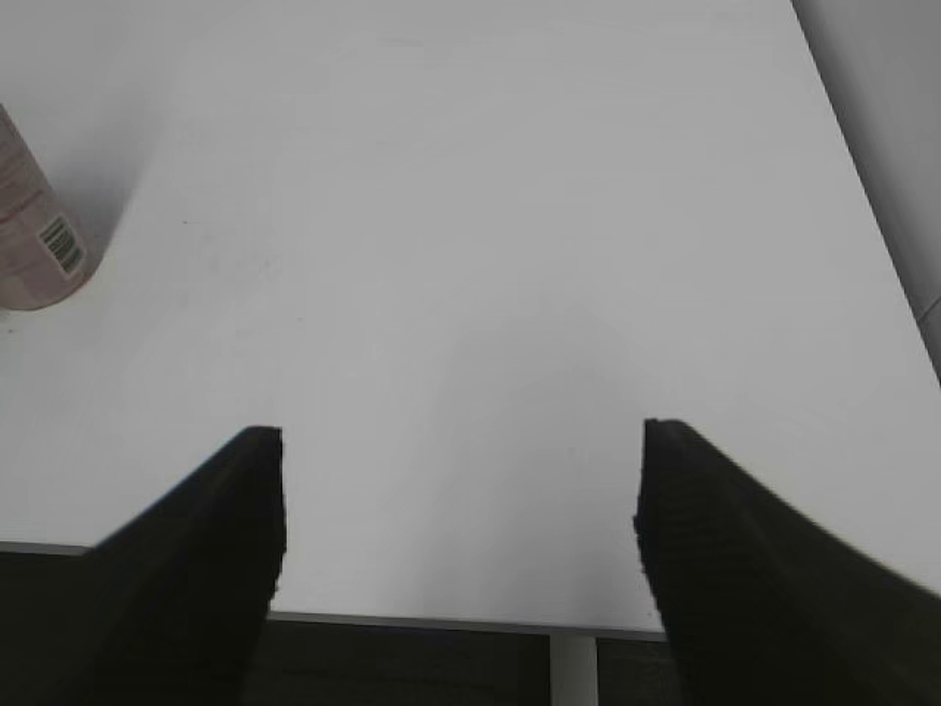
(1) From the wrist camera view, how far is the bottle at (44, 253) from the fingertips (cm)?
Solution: 36.8
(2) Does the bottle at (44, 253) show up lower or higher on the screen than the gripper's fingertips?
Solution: higher
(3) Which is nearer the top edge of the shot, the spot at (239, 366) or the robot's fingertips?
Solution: the spot at (239, 366)
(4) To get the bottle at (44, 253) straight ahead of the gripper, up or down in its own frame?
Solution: down
